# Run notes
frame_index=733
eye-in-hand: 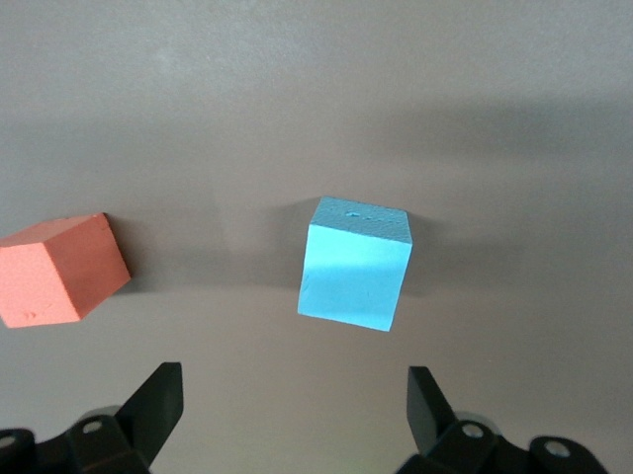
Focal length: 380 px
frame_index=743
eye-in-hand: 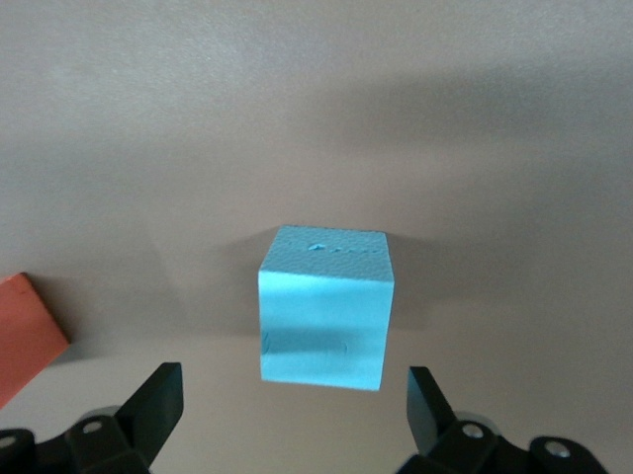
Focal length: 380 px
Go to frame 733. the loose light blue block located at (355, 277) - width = 5.9 cm.
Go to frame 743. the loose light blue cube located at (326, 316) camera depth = 17.2 cm.
